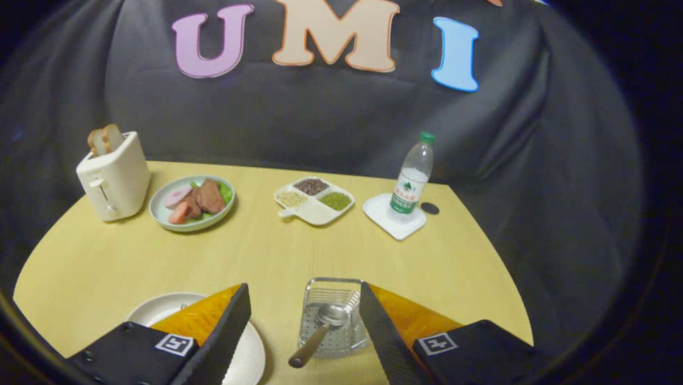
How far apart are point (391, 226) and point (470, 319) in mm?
298

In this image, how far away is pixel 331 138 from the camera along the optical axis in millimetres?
742

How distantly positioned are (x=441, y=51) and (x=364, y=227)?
66.7 cm

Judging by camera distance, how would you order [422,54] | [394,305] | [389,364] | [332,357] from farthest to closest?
1. [422,54]
2. [332,357]
3. [394,305]
4. [389,364]

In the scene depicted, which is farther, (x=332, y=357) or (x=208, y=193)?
(x=208, y=193)

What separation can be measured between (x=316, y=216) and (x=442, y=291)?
0.321 metres

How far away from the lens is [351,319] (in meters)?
0.285

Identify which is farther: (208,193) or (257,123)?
(257,123)

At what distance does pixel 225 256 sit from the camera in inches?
14.77

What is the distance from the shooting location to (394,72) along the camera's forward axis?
607 mm

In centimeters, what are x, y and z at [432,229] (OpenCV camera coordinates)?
(22.5, 10.0, 52.9)

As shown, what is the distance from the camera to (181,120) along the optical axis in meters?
0.652

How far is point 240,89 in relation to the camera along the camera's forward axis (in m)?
0.616

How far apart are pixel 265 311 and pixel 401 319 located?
27.6 cm

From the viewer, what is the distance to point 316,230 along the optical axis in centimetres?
48.4

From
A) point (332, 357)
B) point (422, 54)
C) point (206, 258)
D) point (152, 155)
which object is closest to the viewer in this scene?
point (332, 357)

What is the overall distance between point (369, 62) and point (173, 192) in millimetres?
706

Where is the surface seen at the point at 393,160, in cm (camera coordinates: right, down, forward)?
(18.6, -12.7, 79.2)

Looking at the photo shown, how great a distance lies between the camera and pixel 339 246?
449 mm

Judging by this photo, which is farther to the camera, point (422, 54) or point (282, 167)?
point (282, 167)

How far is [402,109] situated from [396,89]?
78 mm

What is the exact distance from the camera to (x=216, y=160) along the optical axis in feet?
2.537

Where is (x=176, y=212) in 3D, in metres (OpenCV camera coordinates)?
(-0.362, 0.048, 0.412)
